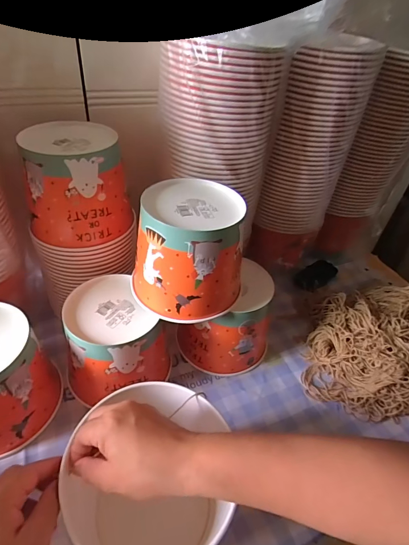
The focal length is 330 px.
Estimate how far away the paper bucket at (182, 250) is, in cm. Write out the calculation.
Endpoints: (188, 177), (188, 323)
True span: about 19.5 cm
Apparent span = 323 - 177 = 146 px
Distance from the camera = focal length * true span / apparent span = 330 * 19.5 / 146 = 44.1 cm
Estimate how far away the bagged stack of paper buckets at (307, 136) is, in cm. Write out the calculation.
Endpoints: (349, 34), (262, 266)
True span: about 42.9 cm
Apparent span = sqrt((349 - 262)^2 + (266 - 34)^2) = 248 px
Distance from the camera = focal length * true span / apparent span = 330 * 42.9 / 248 = 57.1 cm
